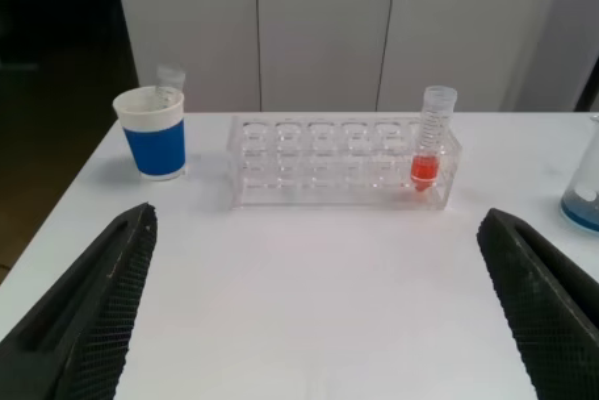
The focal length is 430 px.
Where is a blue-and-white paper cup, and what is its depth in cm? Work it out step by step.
Location: (149, 105)
Edge pixels: (148, 87), (150, 178)
Span in the image = √((150 − 148)² + (178 − 87)²) = 91 px
Physical span ≈ 10.7 cm
Depth = focal length × physical span ÷ span in the image = 430 × 10.7 ÷ 91 = 50.6 cm
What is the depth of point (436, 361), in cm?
32.1
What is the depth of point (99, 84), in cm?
271.6
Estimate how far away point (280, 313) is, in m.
0.36
